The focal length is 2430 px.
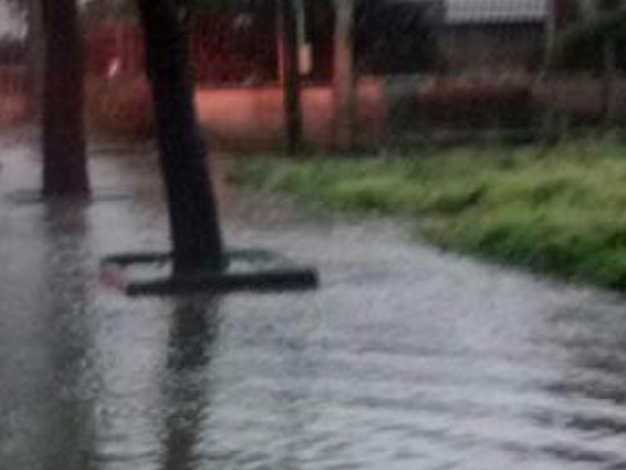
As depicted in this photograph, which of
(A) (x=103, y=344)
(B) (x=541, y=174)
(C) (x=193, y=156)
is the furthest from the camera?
(B) (x=541, y=174)

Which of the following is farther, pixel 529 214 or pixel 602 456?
pixel 529 214

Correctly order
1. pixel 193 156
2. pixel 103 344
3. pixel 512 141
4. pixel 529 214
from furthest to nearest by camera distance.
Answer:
1. pixel 512 141
2. pixel 529 214
3. pixel 193 156
4. pixel 103 344

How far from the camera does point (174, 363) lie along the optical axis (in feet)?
42.3

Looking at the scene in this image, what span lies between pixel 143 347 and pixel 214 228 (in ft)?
9.30

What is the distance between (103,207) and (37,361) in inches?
423

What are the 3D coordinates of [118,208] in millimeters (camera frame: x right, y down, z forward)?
(-1870, -250, 23432)

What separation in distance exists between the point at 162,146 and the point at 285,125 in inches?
587

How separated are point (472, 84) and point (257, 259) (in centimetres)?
1431

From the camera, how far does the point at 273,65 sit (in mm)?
35151

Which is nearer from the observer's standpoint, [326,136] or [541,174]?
[541,174]

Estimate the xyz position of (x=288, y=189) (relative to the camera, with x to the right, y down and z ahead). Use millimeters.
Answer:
(-250, -464, 25077)

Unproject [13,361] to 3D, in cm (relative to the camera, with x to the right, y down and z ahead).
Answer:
(-161, 68, 1303)

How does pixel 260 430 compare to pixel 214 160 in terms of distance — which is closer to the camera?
pixel 260 430

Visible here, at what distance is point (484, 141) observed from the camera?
30.3 m

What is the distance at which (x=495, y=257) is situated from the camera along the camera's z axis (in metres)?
17.7

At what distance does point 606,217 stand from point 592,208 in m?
1.02

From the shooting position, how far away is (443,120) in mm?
30629

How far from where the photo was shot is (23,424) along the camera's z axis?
1105cm

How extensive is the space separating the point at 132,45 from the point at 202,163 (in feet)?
81.8

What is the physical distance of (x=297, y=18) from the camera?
29121 millimetres

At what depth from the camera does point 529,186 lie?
21544 millimetres

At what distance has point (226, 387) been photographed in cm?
1200
